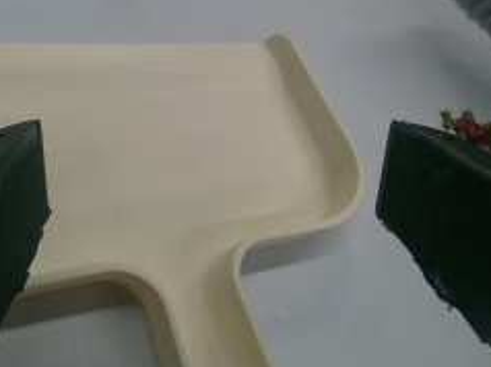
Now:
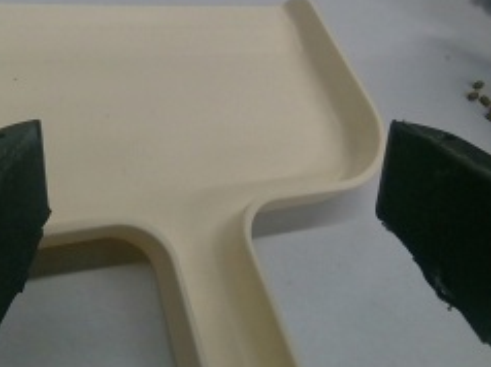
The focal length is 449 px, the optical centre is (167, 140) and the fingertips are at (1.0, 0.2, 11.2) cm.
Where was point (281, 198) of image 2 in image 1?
[269, 238]
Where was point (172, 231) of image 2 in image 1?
[161, 273]
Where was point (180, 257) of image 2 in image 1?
[170, 297]
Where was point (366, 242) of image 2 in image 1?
[348, 276]
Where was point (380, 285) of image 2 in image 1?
[362, 318]
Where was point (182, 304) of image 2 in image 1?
[174, 347]
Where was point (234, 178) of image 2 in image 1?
[221, 216]
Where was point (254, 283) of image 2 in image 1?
[243, 322]
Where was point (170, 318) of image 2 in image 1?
[161, 360]
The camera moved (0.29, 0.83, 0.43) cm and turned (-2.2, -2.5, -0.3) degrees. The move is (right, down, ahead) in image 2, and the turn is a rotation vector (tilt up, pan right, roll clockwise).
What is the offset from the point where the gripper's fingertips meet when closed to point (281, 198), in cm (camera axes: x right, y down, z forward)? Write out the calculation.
In image 1: (269, 238)
Lens distortion: small
Without the rotation = (269, 238) rotated by (2.2, 2.5, 0.3) degrees = (288, 222)
Disparity in y = 222 - 198 = 24 px
Pixels from centre = 222 - 140 = 82 px
Depth = (focal length · move down - pixels from centre · move ahead) / disparity = (449 · 0.83 - 82 · 0.43) / 24 = (372.67 - 35.26) / 24 = 337.41 / 24 = 14.1 cm
Right of the camera = (x - centre x) · depth / focal length = (281 - 167) · 14.1 / 449 = 3.6 cm
Down from the camera = (y - centre y) · depth / focal length = (198 - 140) · 14.1 / 449 = 1.8 cm
From the fingertips = (right, down, depth) - fingertips = (3.6, 1.8, 14.1) - (1.0, 0.2, 11.2) = (2.6, 1.6, 2.9) cm
Between the fingers? no
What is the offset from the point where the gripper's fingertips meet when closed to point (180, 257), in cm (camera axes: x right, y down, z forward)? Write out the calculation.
In image 1: (170, 297)
Lens distortion: small
Without the rotation = (170, 297) rotated by (2.2, 2.5, 0.3) degrees = (189, 278)
Disparity in y = 278 - 257 = 21 px
Pixels from centre = 278 - 140 = 138 px
Depth = (focal length · move down - pixels from centre · move ahead) / disparity = (449 · 0.83 - 138 · 0.43) / 21 = (372.67 - 59.34) / 21 = 313.33 / 21 = 14.9 cm
Right of the camera = (x - centre x) · depth / focal length = (180 - 167) · 14.9 / 449 = 0.4 cm
Down from the camera = (y - centre y) · depth / focal length = (257 - 140) · 14.9 / 449 = 3.9 cm
From the fingertips = (right, down, depth) - fingertips = (0.4, 3.9, 14.9) - (1.0, 0.2, 11.2) = (-0.6, 3.7, 3.7) cm
Between the fingers? no
